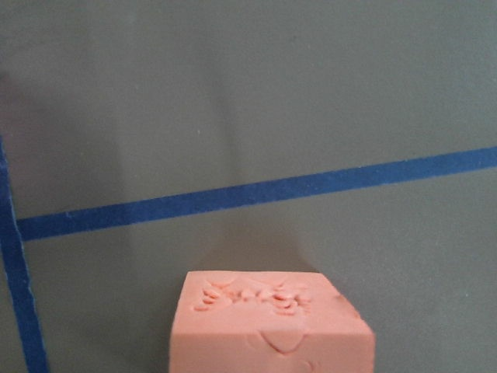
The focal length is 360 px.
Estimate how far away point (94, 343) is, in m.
0.161
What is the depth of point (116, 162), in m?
0.155
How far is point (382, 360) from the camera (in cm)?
17.5
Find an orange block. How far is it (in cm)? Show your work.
Location: (242, 322)
Opposite edges: (174, 322), (364, 322)
Size in pixels = 364 - 174 = 190 px
Actual size: about 6.1 cm
Distance = focal length * actual size / size in pixels = 360 * 6.1 / 190 = 11.6 cm
